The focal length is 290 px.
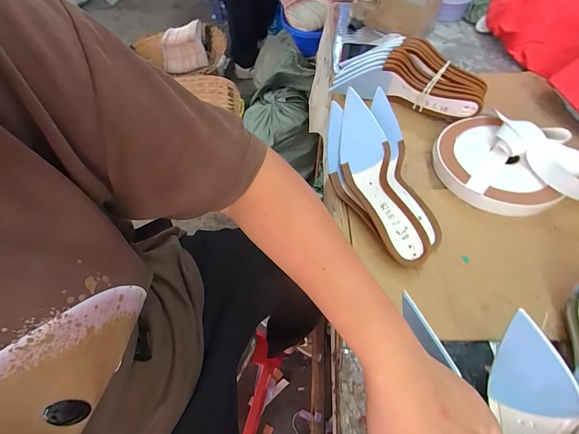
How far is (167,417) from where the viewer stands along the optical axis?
35.6cm

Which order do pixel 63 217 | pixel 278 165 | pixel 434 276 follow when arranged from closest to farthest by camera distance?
pixel 63 217
pixel 278 165
pixel 434 276

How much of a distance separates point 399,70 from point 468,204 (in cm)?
26.0

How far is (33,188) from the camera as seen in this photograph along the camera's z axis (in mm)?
170

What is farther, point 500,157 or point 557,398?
point 500,157

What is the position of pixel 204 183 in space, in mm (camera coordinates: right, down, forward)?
(-71, -29, 249)

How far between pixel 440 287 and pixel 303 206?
0.228 meters

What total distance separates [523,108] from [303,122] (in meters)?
0.694

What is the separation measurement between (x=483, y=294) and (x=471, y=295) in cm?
1.4

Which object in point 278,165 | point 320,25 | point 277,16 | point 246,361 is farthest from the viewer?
point 277,16

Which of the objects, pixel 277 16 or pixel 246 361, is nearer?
pixel 246 361

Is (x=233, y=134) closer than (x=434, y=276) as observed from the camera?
Yes

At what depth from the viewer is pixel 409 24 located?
2.117 ft

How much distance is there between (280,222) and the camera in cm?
26.5

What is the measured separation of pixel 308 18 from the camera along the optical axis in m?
0.986

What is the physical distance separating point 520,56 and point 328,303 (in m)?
0.683

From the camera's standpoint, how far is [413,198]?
424 mm

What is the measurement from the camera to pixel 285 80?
113.8cm

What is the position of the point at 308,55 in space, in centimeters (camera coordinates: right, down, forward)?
(6.8, -58.3, 106.7)

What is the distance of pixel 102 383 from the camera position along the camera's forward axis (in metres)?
0.216

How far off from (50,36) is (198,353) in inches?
14.93

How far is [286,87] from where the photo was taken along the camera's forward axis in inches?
45.32

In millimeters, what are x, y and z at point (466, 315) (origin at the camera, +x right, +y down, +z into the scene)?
(211, 118, 352)
